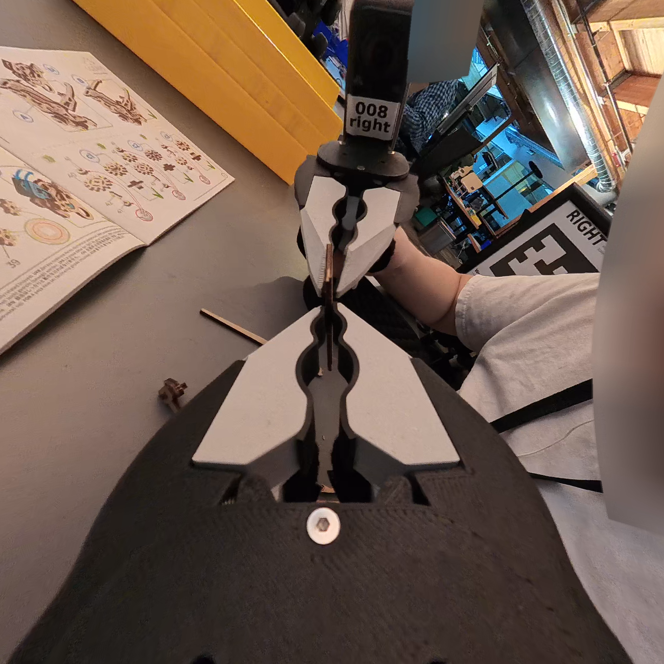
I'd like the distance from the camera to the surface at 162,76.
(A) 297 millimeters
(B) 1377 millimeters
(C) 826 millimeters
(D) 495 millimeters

A

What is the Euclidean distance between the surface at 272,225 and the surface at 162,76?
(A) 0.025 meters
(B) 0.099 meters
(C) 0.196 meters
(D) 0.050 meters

C

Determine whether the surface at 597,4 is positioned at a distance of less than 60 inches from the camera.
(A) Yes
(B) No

B

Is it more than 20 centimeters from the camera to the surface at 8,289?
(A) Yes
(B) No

B

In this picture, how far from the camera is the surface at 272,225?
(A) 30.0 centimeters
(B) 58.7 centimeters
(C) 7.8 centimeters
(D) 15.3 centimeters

A

